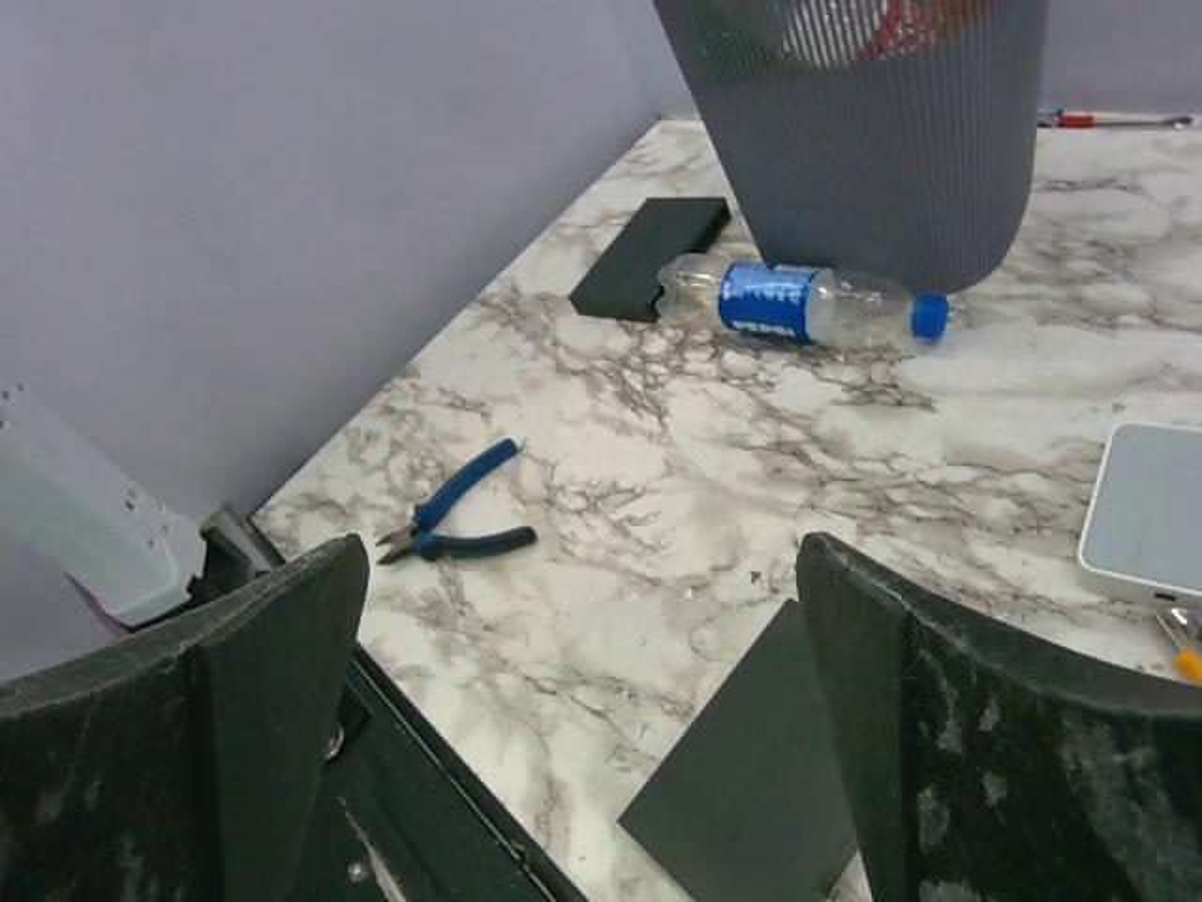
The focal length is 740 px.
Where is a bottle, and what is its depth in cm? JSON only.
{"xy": [836, 309], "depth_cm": 54.8}
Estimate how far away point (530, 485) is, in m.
0.622
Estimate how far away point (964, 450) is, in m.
0.474
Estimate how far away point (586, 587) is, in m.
0.531
